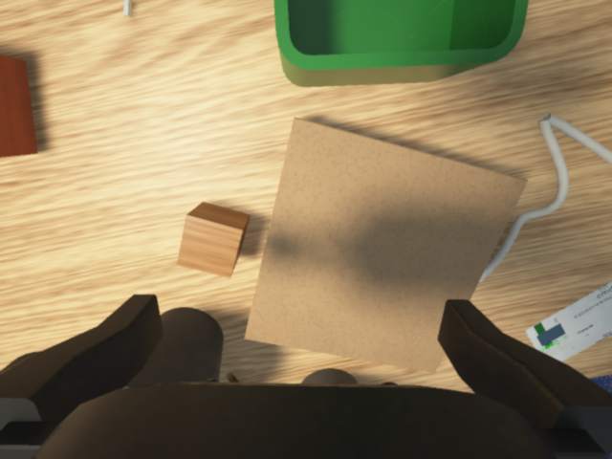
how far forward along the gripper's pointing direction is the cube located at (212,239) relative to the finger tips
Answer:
3.1 inches
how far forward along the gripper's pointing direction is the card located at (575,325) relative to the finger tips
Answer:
4.8 inches
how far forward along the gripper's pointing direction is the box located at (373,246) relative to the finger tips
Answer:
3.4 inches
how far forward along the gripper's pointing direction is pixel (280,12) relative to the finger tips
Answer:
2.4 inches
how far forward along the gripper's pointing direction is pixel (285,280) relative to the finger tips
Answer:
3.3 inches
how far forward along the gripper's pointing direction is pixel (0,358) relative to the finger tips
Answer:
4.0 inches
